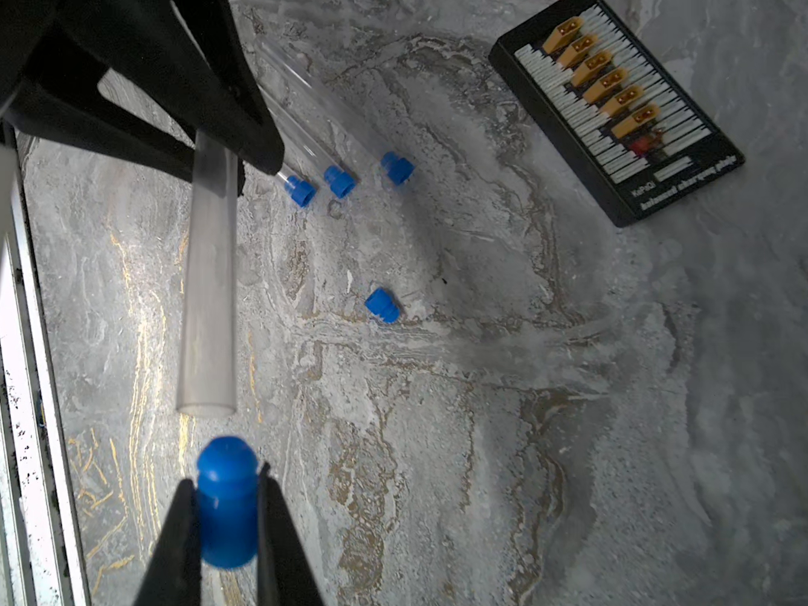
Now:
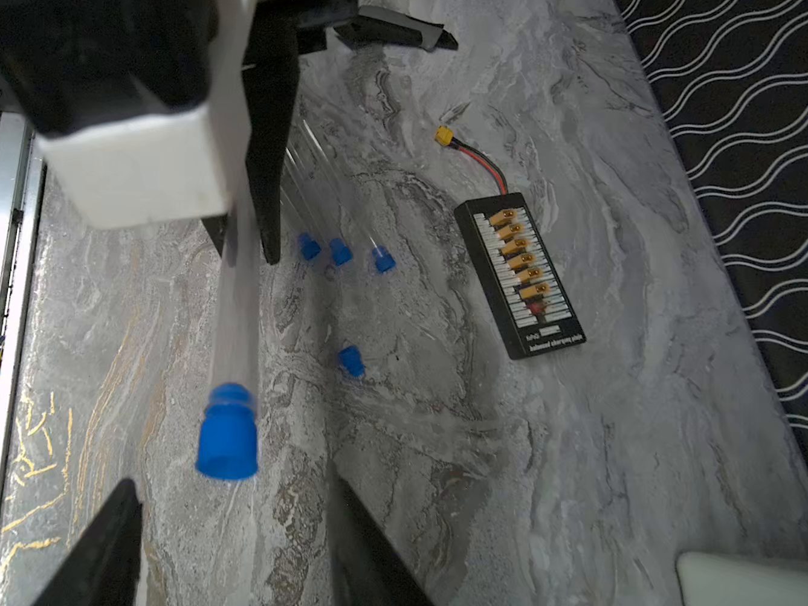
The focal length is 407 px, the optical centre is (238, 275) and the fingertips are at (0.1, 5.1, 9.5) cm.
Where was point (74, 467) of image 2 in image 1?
[128, 491]
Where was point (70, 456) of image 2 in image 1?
[122, 482]
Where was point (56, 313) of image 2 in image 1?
[74, 354]
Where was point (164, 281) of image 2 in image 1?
[160, 288]
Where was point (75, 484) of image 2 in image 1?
[134, 506]
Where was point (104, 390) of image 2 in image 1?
[134, 413]
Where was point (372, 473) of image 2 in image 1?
[440, 426]
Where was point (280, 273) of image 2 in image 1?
[276, 233]
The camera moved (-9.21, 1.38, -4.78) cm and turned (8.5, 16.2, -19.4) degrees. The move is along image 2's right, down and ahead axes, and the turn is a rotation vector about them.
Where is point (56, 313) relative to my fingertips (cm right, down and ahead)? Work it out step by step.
Same point in image 1: (74, 354)
Lens distortion: small
Without the rotation = (74, 354) rotated by (-8.5, -16.2, 19.4) degrees = (-123, 344)
Parallax in x = -123 - 56 = -179 px
Pixels from centre = -123 - 238 = -361 px
Depth = (focal length * move right - pixels from centre * move ahead) / parallax = (407 * (-9.21) - (-361) * (-4.78)) / (-179) = (-3748.47 - 1725.58) / (-179) = -5474.05 / (-179) = 30.6 cm
Right of the camera ~ -13.7 cm
Down from the camera ~ 2.7 cm
Offset = (right, down, depth) - fingertips = (-13.7, 2.7, 30.6) - (0.1, 5.1, 9.5) = (-13.8, -2.4, 21.1) cm
If I closed now, would that point be between the fingertips? no
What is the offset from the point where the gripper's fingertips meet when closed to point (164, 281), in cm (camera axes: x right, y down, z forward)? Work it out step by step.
Same point in image 1: (160, 288)
Lens distortion: small
Without the rotation = (160, 288) rotated by (-8.5, -16.2, 19.4) degrees = (20, 302)
Parallax in x = 20 - 164 = -144 px
Pixels from centre = 20 - 238 = -218 px
Depth = (focal length * move right - pixels from centre * move ahead) / parallax = (407 * (-9.21) - (-218) * (-4.78)) / (-144) = (-3748.47 - 1042.04) / (-144) = -4790.51 / (-144) = 33.3 cm
Right of the camera = (x - centre x) * depth / focal length = (164 - 238) * 33.3 / 407 = -6.1 cm
Down from the camera = (y - centre y) * depth / focal length = (281 - 275) * 33.3 / 407 = 0.5 cm
Offset = (right, down, depth) - fingertips = (-6.1, 0.5, 33.3) - (0.1, 5.1, 9.5) = (-6.2, -4.6, 23.8) cm
If I closed now, would that point be between the fingertips? no
